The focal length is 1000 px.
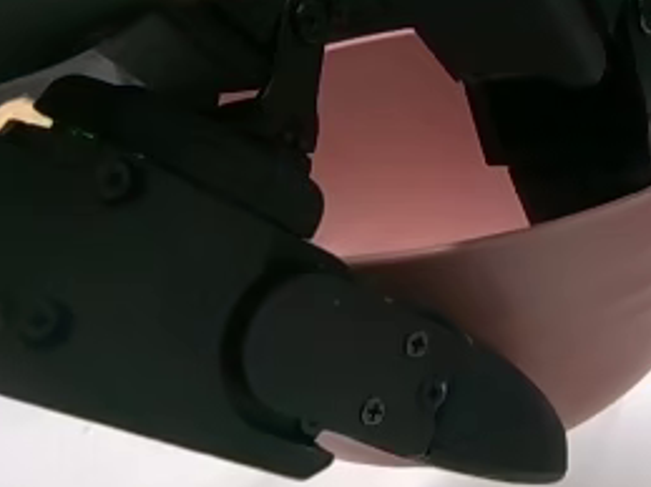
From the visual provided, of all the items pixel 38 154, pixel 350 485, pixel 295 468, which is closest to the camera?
pixel 38 154

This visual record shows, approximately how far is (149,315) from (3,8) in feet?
0.127

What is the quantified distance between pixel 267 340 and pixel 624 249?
0.055 m

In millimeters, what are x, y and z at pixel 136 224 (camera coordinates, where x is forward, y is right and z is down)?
(97, -17, -2)

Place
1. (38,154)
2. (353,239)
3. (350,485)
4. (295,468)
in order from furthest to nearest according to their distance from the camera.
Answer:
(350,485)
(353,239)
(295,468)
(38,154)

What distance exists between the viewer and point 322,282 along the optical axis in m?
0.108

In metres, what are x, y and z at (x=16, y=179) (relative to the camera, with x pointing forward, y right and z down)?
(0.090, -0.025, -0.006)

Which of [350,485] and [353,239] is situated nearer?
[353,239]

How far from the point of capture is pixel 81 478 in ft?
1.109

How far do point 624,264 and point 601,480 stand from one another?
0.143 m

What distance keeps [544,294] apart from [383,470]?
174mm

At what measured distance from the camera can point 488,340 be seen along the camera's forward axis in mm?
135

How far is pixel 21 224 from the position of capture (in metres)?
0.091

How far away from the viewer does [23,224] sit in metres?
0.091

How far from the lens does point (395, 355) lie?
114 mm

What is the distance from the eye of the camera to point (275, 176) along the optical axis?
4.36 inches

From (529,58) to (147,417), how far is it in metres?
0.064

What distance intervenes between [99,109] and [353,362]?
3.7 cm

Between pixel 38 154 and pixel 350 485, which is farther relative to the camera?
pixel 350 485

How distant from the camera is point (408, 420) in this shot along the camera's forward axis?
4.61 inches

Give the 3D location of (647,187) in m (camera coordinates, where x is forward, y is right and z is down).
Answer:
(0.139, 0.046, -0.008)

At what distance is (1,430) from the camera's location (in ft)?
1.284
